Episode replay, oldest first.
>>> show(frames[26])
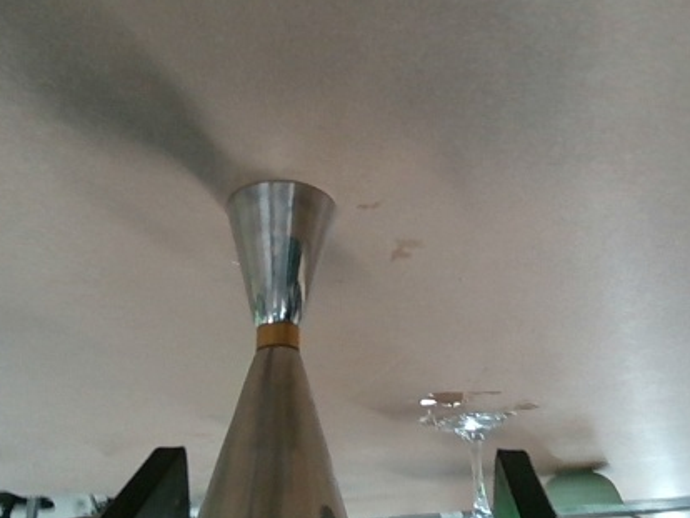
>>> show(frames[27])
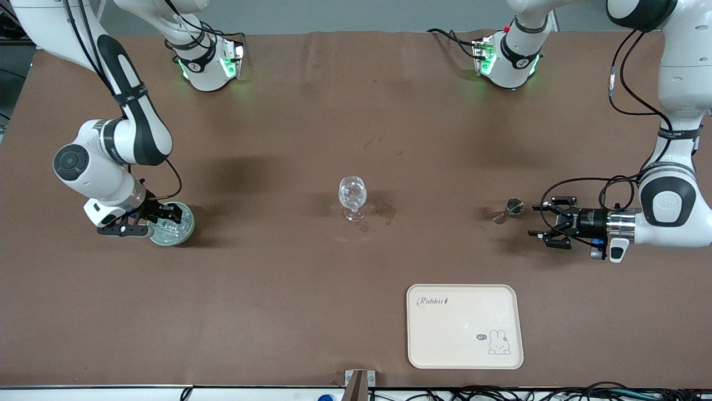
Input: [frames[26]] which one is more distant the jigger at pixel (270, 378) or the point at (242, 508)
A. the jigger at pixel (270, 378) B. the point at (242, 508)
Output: A
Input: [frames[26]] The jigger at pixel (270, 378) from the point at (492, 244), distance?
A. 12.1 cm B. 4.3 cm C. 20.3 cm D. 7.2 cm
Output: A
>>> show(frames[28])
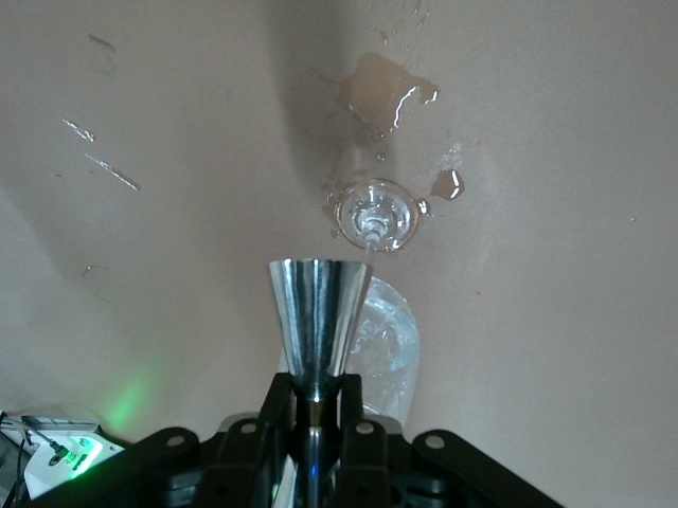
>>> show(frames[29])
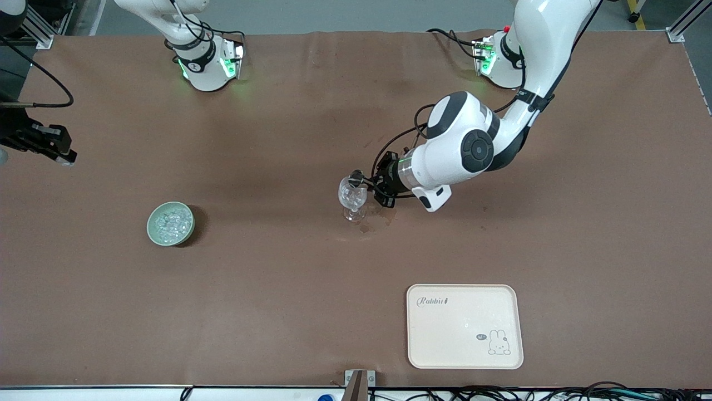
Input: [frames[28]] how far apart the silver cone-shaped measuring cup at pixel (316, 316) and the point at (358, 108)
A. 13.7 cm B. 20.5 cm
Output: B
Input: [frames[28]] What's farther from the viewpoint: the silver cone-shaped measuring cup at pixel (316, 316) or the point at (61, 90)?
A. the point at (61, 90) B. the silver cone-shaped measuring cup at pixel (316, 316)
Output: A
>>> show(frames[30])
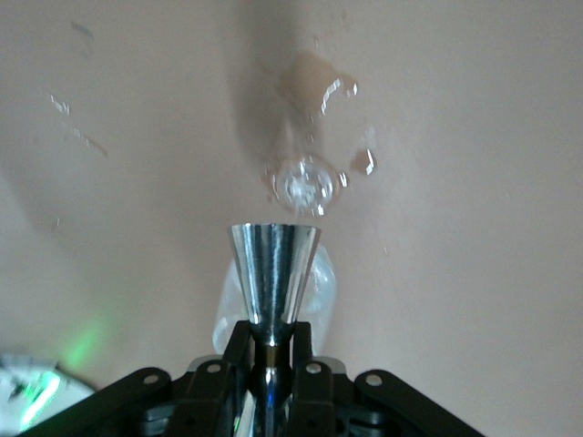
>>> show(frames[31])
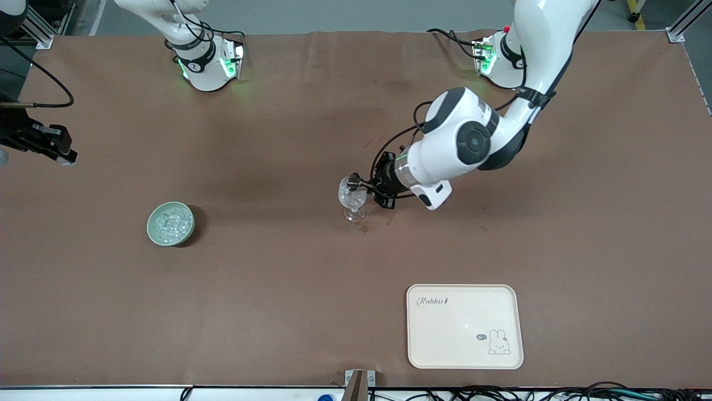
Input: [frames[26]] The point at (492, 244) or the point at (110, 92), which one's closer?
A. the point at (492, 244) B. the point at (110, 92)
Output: B
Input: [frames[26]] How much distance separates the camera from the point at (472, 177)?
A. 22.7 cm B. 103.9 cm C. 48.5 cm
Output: A
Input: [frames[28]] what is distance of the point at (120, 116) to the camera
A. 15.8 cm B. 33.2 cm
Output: B
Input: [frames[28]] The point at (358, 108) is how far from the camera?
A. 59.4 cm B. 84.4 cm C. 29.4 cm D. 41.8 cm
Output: C
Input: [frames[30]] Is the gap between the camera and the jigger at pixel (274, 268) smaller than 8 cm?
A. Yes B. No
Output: B
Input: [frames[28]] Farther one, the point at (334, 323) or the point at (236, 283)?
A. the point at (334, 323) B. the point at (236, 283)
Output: B
